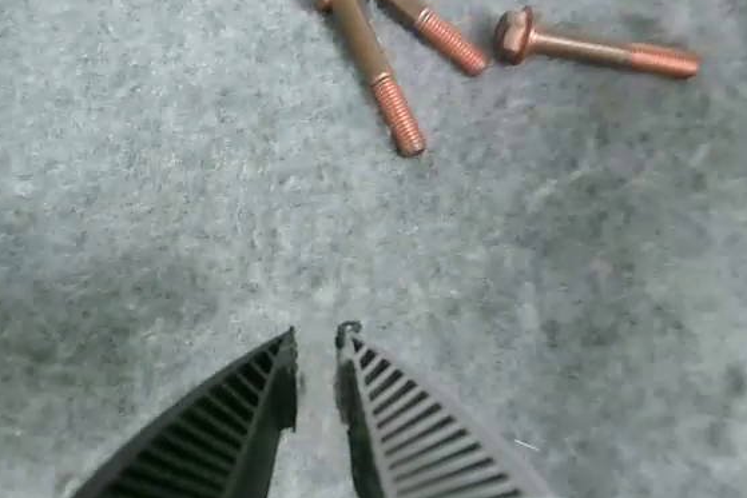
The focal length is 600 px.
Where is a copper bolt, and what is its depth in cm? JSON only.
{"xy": [517, 39], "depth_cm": 21.2}
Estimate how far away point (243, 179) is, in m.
0.210
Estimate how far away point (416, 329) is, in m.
0.199
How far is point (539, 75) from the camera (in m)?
0.223
